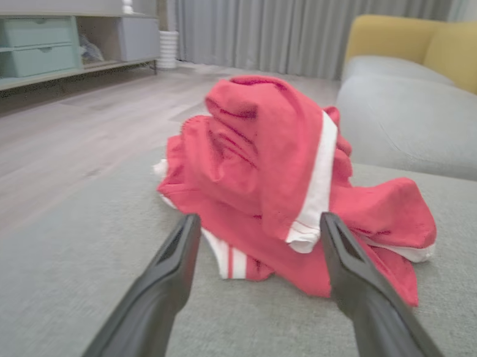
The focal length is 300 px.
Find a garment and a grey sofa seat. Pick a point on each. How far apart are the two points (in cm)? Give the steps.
Garment: at (242, 187), depth ≈ 21.3 cm
Grey sofa seat: at (419, 126), depth ≈ 69.1 cm
Difference in the image plane ≈ 41.8 cm
Depth difference = 69.1 − 21.3 = 47.8 cm
Distance = √(difference in the image plane² + depth difference²) = √(41.8² + 47.8²) = 63.5 cm
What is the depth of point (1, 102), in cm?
176.8
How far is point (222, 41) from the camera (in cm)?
351.2
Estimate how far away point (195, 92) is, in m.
2.328
